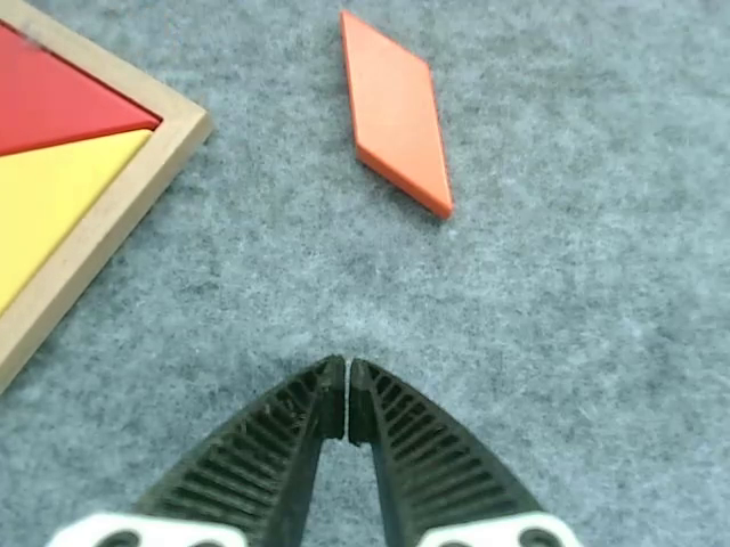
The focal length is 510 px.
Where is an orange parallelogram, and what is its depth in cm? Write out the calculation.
Pixel: (396, 108)
Edge pixels: (352, 122), (436, 107)
Apparent size = √((436 − 352)² + (122 − 107)²) = 85 px
Physical size ≈ 2.6 cm
Depth = focal length × physical size ÷ apparent size = 510 × 2.6 ÷ 85 = 15.6 cm
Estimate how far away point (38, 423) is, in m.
0.142
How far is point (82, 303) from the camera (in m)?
0.151
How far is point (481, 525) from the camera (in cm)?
7.6
